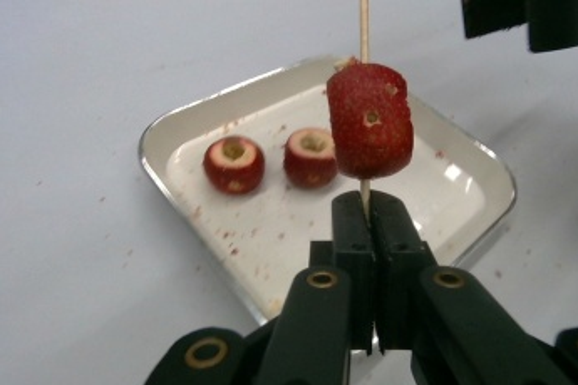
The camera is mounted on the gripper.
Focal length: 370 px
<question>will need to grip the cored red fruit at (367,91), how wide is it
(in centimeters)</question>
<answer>1.8</answer>
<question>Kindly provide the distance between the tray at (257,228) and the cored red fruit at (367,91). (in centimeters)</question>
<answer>10.3</answer>
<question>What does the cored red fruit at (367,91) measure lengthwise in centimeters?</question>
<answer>2.7</answer>
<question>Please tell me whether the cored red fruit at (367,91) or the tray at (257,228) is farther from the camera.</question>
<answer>tray</answer>
